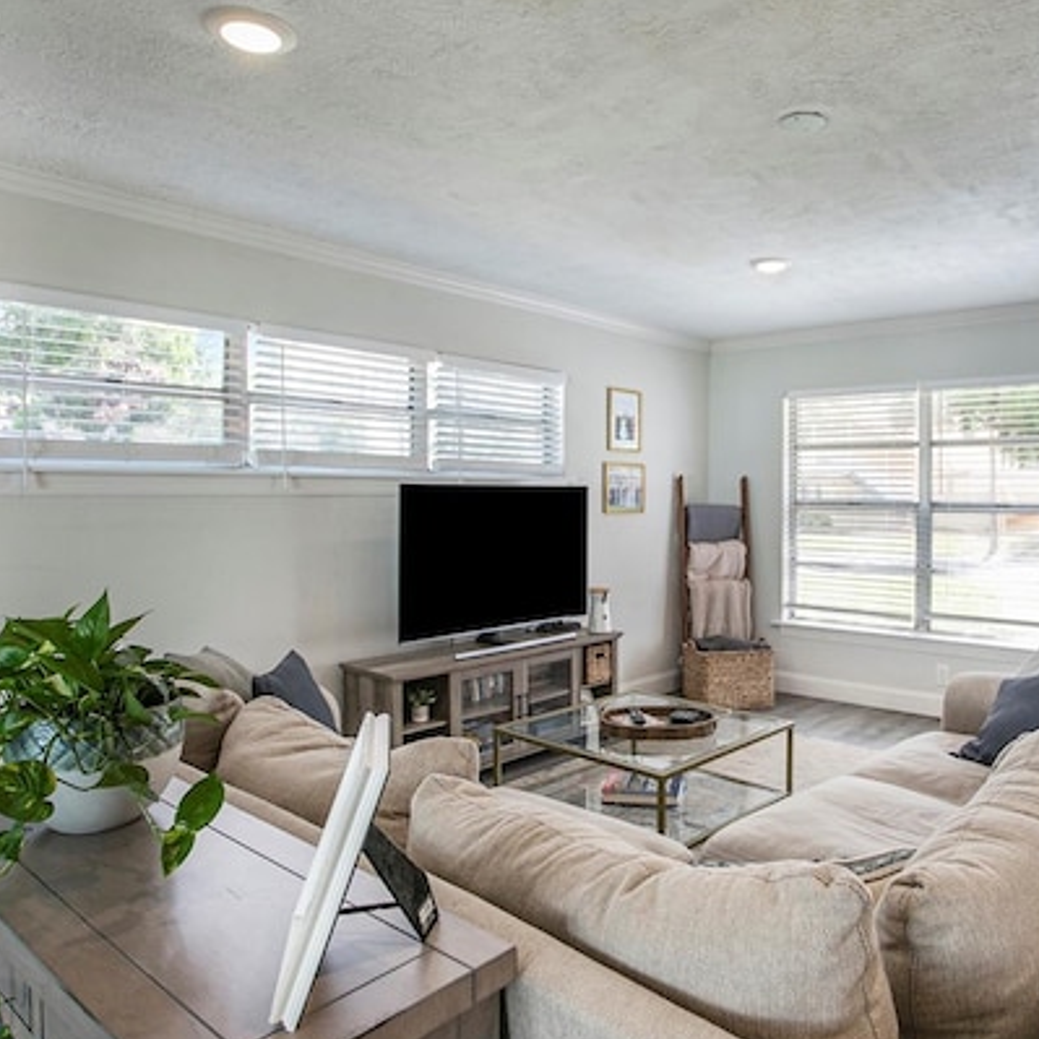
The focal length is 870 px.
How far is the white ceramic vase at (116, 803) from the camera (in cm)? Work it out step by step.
Opposite edges: (51, 798), (176, 771)
Physical span ≈ 21.3 cm
Span in pixels = √((176 − 51)² + (798 − 771)²) = 128 px
Depth = focal length × physical span ÷ span in pixels = 870 × 21.3 ÷ 128 = 144.8 cm
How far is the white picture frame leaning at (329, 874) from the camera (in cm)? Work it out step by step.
Opposite edges: (385, 715), (277, 1025)
Physical span ≈ 37.0 cm
Span in pixels = √((385 − 277)² + (1025 − 715)²) = 328 px
Depth = focal length × physical span ÷ span in pixels = 870 × 37.0 ÷ 328 = 98.1 cm
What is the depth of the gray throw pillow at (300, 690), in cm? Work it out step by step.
Opposite edges: (251, 681), (337, 718)
Physical span ≈ 32.8 cm
Span in pixels = √((337 − 251)² + (718 − 681)²) = 94 px
Depth = focal length × physical span ÷ span in pixels = 870 × 32.8 ÷ 94 = 303.6 cm
